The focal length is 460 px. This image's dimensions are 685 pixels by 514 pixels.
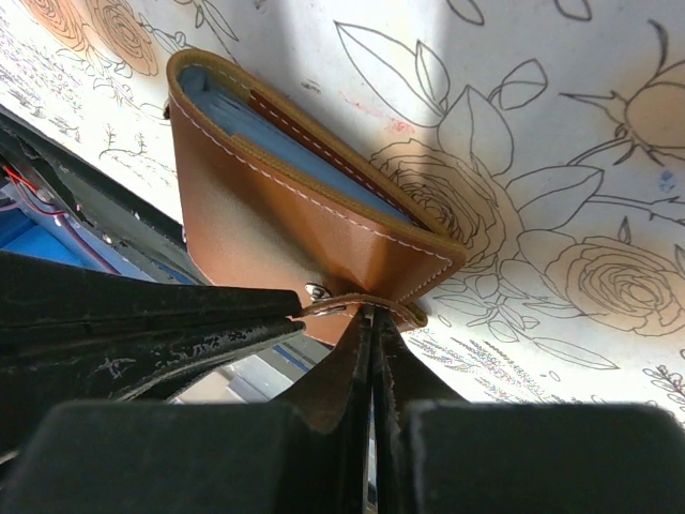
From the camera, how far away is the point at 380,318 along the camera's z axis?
133 millimetres

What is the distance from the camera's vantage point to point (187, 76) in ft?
0.346

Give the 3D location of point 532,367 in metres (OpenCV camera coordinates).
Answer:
(0.054, 0.031, 0.126)

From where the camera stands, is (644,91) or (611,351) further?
(611,351)

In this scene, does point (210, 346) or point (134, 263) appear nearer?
point (210, 346)

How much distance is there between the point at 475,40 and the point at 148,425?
67 millimetres

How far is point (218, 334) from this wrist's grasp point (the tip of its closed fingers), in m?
0.054

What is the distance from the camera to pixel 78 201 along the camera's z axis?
0.371 metres

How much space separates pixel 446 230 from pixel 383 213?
0.016 m

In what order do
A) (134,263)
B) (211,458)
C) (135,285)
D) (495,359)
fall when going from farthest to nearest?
(134,263), (495,359), (135,285), (211,458)

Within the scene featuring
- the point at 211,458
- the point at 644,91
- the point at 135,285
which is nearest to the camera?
the point at 211,458

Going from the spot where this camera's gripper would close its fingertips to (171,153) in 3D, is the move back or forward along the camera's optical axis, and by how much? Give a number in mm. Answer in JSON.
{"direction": "forward", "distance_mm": 32}

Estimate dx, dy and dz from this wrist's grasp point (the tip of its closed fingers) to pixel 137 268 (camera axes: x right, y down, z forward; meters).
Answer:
(-0.190, -0.010, 0.271)

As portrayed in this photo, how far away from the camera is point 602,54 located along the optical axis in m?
0.059

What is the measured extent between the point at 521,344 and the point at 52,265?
0.363 ft

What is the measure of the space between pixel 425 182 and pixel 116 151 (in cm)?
17.9

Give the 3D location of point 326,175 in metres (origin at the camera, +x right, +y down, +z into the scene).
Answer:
(-0.003, -0.019, 0.109)

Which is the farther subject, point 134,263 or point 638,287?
point 134,263

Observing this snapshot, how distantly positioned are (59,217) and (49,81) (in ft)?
1.039

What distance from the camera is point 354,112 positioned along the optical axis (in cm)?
9.8

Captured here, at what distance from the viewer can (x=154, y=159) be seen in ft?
0.652

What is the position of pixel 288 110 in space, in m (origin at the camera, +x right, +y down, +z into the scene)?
(-0.012, -0.034, 0.108)

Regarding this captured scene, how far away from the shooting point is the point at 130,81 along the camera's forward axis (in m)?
0.159

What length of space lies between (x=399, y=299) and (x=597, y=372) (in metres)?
0.053

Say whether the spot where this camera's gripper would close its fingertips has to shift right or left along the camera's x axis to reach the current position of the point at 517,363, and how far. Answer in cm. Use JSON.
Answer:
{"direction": "right", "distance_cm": 4.1}

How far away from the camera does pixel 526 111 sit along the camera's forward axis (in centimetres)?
7.2

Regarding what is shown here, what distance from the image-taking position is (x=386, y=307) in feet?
0.439
